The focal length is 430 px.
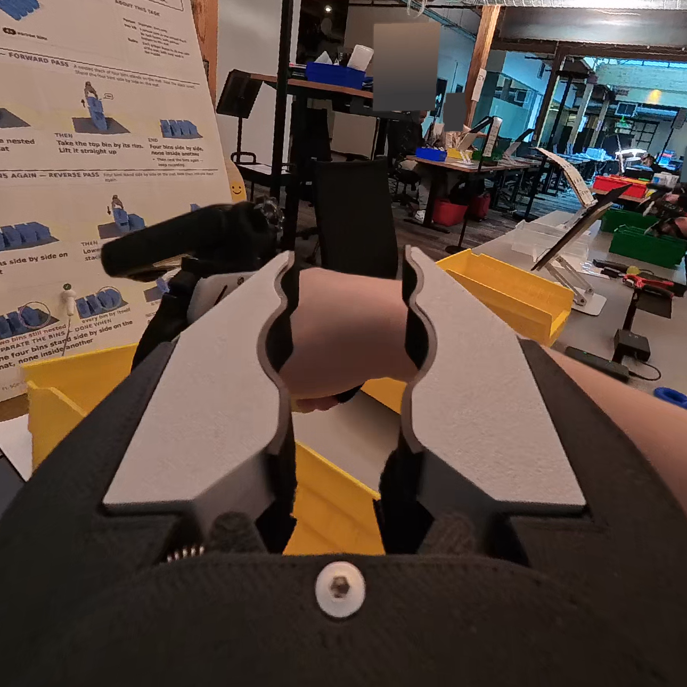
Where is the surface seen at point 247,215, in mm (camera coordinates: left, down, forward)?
(54, -75, 236)

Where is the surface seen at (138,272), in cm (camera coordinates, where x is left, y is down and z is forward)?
(13.4, -5.0, 27.9)

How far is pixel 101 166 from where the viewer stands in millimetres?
409

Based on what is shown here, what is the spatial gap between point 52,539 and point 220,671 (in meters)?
0.032

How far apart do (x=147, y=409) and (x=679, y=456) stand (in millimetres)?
206

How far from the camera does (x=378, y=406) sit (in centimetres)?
68.2

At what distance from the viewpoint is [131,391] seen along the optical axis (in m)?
0.085

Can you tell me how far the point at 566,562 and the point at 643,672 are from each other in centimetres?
1.3

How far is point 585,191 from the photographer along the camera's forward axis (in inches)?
81.79

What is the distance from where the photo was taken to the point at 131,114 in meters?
0.424

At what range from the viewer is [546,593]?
0.053 metres

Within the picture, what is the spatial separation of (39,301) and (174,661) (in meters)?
0.428

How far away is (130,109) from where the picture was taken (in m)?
0.422

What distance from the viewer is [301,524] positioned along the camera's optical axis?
0.340 metres
